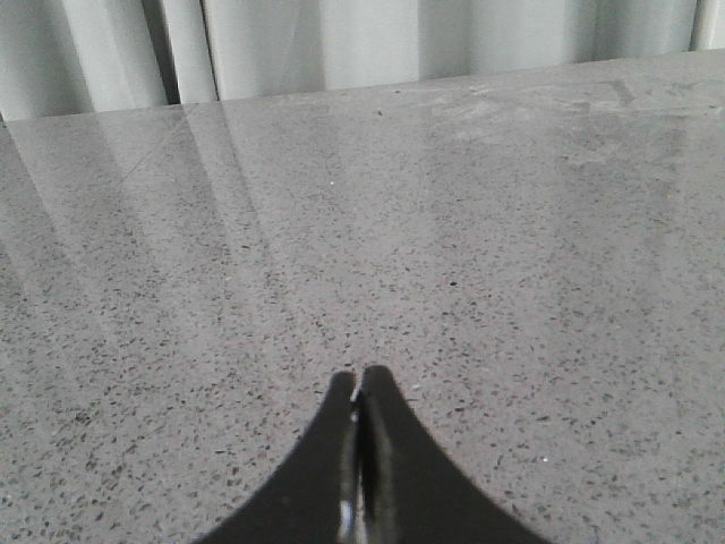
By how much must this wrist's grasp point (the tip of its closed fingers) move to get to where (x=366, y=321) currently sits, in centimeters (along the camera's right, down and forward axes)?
(0.1, -0.4, 13.7)

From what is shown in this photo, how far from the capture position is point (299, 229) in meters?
0.34

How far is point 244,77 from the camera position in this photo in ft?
2.06

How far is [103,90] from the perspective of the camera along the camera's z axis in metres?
0.65

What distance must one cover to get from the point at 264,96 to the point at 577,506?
0.56m

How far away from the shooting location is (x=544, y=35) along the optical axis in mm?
619

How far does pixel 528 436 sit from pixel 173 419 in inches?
5.09

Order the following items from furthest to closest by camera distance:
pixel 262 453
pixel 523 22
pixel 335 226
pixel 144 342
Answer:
pixel 523 22 → pixel 335 226 → pixel 144 342 → pixel 262 453

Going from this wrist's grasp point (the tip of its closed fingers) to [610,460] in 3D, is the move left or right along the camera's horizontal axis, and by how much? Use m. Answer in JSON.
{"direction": "right", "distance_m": 0.077}

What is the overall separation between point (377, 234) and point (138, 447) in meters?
0.17

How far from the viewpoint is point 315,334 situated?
0.816ft

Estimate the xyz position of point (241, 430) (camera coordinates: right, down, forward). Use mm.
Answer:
(-43, 63, 205)

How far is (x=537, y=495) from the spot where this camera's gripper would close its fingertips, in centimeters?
8.4

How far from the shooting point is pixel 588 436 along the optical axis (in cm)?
18.7

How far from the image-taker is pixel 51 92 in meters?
0.66

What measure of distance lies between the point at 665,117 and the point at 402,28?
290 mm

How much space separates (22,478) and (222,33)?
20.27 inches

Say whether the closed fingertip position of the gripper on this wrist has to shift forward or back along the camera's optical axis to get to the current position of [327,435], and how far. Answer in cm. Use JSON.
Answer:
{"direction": "back", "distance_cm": 3.1}

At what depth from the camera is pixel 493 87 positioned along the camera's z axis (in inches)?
22.64

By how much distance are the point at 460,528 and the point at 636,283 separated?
22.7cm

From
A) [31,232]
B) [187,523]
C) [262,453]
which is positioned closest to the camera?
[187,523]

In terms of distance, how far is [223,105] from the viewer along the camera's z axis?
0.62 m

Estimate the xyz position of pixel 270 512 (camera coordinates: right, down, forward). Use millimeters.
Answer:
(-10, 30, 67)

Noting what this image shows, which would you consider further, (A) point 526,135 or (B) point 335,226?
(A) point 526,135

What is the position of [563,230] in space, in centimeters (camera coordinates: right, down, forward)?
(11.2, -1.5, 30.6)

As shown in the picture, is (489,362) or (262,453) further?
(489,362)

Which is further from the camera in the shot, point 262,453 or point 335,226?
point 335,226
